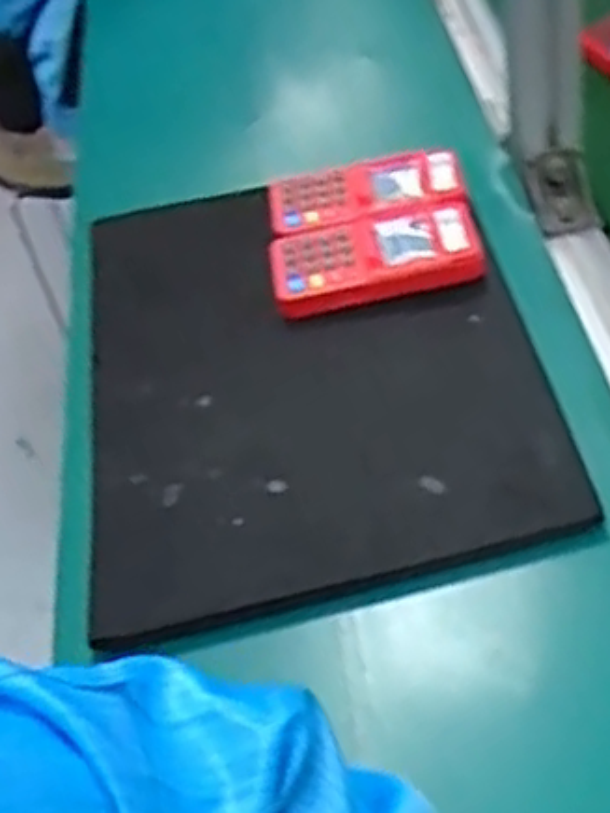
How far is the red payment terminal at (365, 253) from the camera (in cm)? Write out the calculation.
Edges: (271, 282), (481, 236)
Real size ≈ 13.0 cm
Size in the image = √((481 − 271)² + (282 − 236)²) = 215 px
Focal length ≈ 1120 px
Distance from the camera = focal length × real size ÷ size in the image = 1120 × 13.0 ÷ 215 = 67.7 cm
